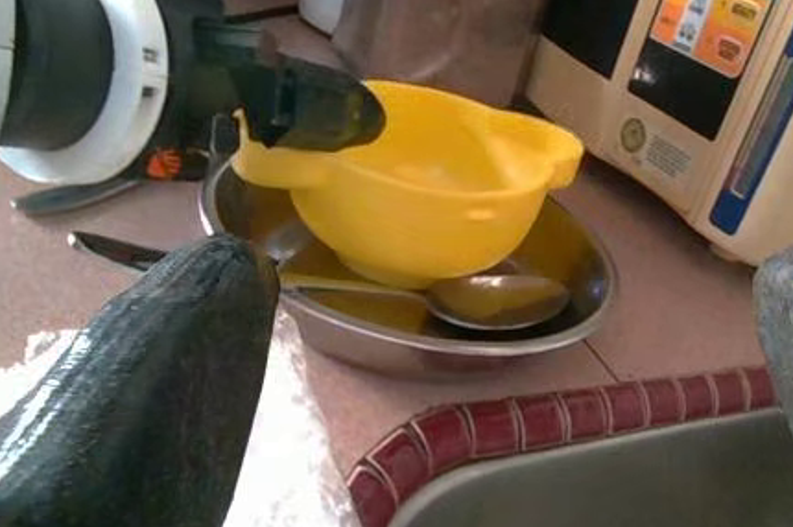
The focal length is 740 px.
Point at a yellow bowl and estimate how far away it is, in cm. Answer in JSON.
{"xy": [421, 205], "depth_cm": 25.0}
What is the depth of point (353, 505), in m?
0.151
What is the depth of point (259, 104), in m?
0.221
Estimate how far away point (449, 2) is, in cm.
45.3
